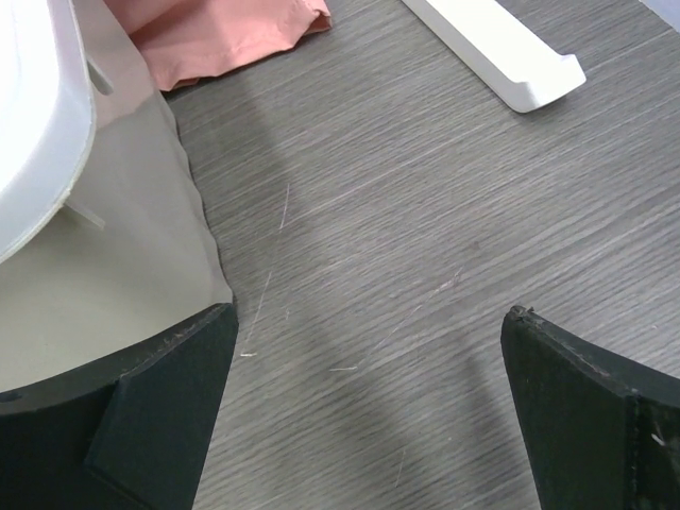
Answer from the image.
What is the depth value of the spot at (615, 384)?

7.9 centimeters

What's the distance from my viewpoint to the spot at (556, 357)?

10.1 centimeters

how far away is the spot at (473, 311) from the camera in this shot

20.4 centimeters

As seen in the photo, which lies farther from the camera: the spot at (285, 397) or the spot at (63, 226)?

The spot at (285, 397)

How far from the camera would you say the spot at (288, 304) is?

22.8 centimeters

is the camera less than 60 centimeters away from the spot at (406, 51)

Yes

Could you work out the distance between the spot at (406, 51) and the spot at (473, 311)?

17.0 centimeters

